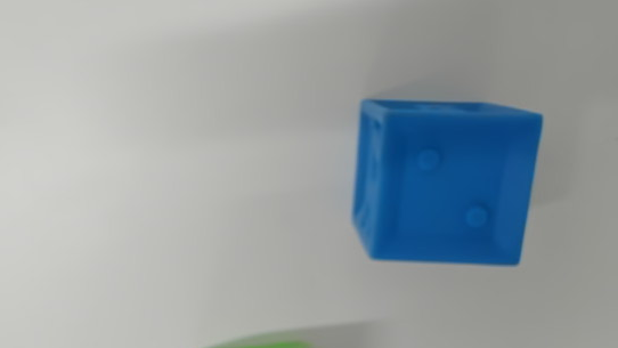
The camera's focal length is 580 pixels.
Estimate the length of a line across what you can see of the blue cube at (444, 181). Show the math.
Physical span: about 6.9 cm
Edges: (356, 177), (530, 185)
Span in the image = sqrt((530 - 356)^2 + (185 - 177)^2) = 174 px
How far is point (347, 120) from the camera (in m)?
0.247
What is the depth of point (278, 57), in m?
0.240
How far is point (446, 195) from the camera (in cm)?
20.1
